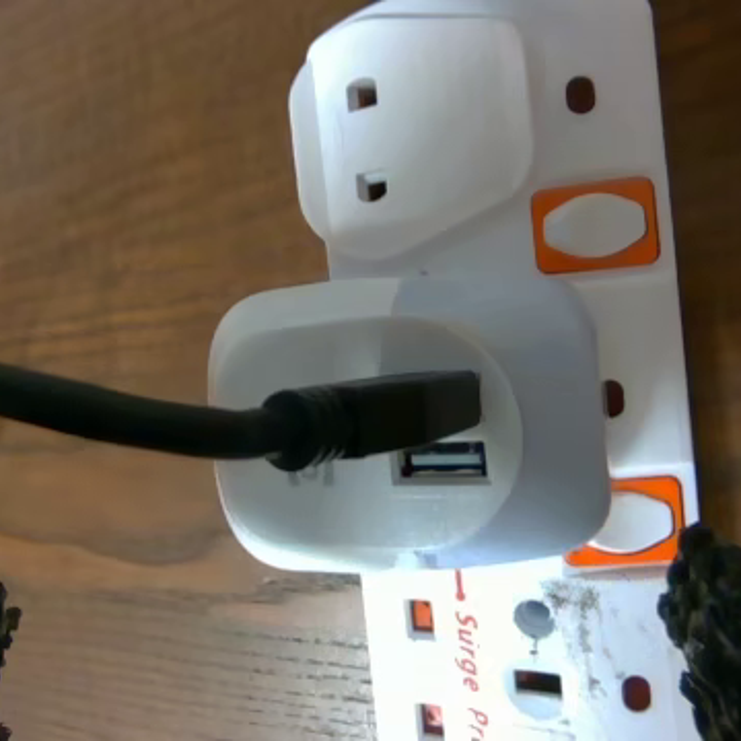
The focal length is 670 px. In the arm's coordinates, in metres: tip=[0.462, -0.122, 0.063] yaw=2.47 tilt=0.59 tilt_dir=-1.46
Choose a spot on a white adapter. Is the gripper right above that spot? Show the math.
White adapter: pixel (490, 497)
Spot straight below the gripper: (345, 582)
Error right in the picture ≈ 0.024 m
Error up in the picture ≈ 0.016 m
Picture right, in the arm's axes = (cos(yaw), sin(yaw)) = (cos(2.47), sin(2.47)) = (-0.783, 0.622)
Picture up, in the arm's axes = (-sin(yaw), cos(yaw)) = (-0.622, -0.783)
Move = error right × picture right + error up × picture up = 0.024 × (-0.783, 0.622) + 0.016 × (-0.622, -0.783) = (-0.029, 0.002) m
Goal = tip + move = (0.462, -0.122) + (-0.029, 0.002) = (0.433, -0.120) m
Length of the move = √((-0.029)² + 0.002²) = 0.029 m
Lined up (within 0.02 m)? 0.029 ≥ 0.02, so no
